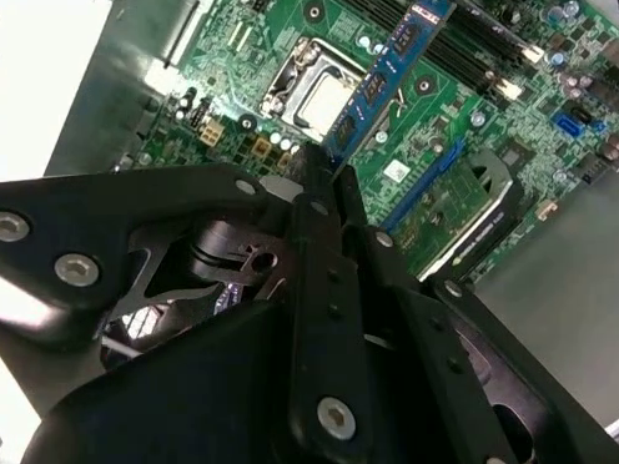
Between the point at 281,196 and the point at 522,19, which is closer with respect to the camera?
the point at 281,196

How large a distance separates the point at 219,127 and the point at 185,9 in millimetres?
71

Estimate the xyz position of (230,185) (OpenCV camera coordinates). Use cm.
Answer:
(-1.8, -1.1, 11.3)

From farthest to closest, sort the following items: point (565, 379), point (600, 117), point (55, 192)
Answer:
point (600, 117) > point (565, 379) > point (55, 192)

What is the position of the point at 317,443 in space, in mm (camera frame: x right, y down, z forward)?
(1, 26, 62)

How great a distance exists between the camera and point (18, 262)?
0.223 ft

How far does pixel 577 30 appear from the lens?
0.876 ft

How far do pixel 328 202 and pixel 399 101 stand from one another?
17.0 centimetres

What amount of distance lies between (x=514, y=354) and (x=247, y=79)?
0.734 ft

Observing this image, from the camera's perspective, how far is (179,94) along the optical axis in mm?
289

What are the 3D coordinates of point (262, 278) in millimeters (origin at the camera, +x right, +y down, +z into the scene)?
(-11, 11, 117)

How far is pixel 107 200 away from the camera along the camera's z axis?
0.089 meters

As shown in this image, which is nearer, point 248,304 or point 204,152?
point 248,304

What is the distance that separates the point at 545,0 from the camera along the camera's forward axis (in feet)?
0.855

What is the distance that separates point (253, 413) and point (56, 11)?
12.6 cm

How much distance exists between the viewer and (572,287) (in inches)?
11.16

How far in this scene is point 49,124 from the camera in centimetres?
15.1

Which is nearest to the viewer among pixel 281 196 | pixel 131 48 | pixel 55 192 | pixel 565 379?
pixel 55 192

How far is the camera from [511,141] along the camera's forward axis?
0.301m

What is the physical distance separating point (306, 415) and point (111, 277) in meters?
0.036

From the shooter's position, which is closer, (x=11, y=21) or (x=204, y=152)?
(x=11, y=21)

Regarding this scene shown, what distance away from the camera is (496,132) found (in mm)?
299

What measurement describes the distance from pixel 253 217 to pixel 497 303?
0.261m
